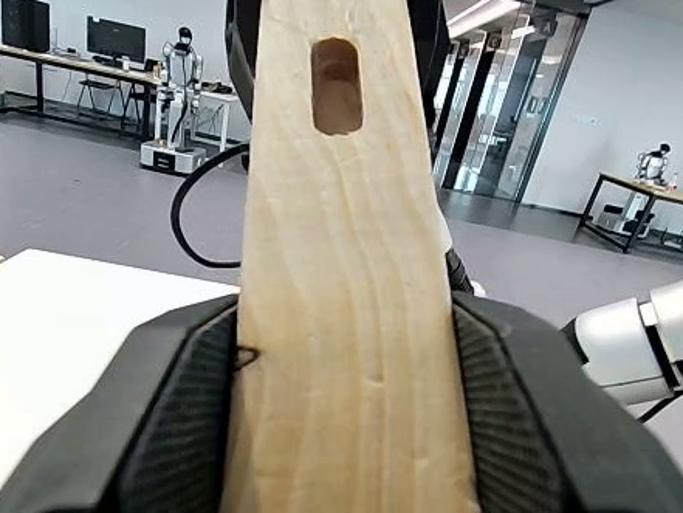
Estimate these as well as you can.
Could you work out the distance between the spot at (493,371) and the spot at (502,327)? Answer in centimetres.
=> 0.7 cm.
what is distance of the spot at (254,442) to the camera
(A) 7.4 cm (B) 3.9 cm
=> A
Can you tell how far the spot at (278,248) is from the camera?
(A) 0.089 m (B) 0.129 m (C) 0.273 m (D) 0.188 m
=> A
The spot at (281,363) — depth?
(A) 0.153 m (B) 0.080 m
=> B
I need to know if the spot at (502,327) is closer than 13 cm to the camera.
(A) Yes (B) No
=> A
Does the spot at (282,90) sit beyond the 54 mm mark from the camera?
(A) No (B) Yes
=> B
